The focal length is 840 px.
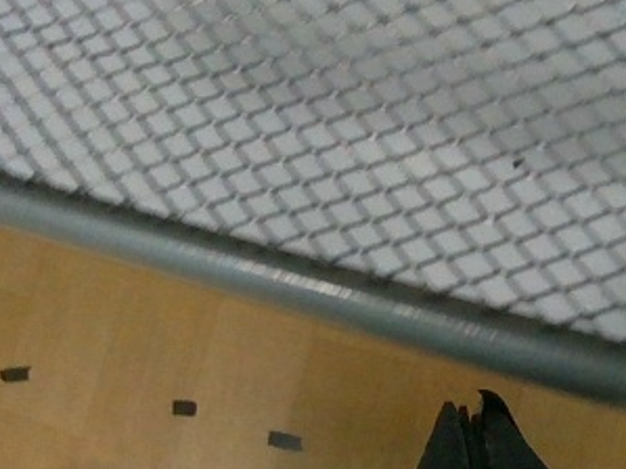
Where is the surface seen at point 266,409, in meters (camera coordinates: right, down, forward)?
(-0.053, 0.204, 0.980)

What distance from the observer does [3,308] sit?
107.5 centimetres

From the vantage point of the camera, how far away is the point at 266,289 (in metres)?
0.153

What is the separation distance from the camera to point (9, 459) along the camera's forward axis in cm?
105.8

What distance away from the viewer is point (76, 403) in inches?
41.00

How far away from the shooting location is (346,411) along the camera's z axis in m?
0.956

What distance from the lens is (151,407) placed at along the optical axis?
1017mm

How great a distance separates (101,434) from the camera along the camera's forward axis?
1.030m

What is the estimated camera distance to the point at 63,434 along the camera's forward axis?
1.043 metres

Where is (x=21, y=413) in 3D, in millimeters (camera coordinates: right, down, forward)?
(-360, 223, 1058)

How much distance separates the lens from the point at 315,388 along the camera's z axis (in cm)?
96.7
